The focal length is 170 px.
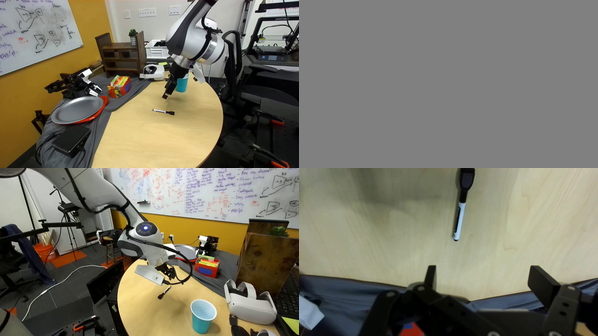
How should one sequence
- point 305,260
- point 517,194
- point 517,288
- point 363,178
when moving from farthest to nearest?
point 517,288 > point 305,260 > point 517,194 > point 363,178

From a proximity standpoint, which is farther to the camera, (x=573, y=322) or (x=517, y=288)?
(x=517, y=288)

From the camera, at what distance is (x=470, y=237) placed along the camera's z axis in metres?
0.311

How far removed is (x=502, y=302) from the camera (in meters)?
0.481

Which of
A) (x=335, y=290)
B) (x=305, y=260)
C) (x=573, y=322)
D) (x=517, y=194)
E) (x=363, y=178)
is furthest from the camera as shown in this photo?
(x=335, y=290)

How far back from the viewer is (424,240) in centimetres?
30.6

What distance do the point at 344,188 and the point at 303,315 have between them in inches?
9.50

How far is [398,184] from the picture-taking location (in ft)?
0.757

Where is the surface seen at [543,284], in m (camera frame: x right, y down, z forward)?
(0.073, 0.025, 0.134)

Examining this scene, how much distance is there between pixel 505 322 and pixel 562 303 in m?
0.033

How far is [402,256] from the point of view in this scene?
32.9cm

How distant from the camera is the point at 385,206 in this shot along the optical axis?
0.252 metres

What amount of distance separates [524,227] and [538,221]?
2.4cm

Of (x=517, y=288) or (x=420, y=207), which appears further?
(x=517, y=288)

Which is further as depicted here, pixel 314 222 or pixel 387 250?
pixel 387 250

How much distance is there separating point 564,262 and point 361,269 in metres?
0.437

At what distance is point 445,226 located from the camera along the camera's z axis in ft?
0.944

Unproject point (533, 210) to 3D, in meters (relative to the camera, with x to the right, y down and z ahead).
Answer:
(0.137, -0.069, 0.281)

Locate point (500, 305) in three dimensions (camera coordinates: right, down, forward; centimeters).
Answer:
(14.2, 15.1, 48.5)

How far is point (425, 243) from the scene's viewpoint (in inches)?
12.22

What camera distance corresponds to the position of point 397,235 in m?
0.291

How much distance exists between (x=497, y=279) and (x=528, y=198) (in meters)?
0.211

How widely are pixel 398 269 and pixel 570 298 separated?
1.016 ft
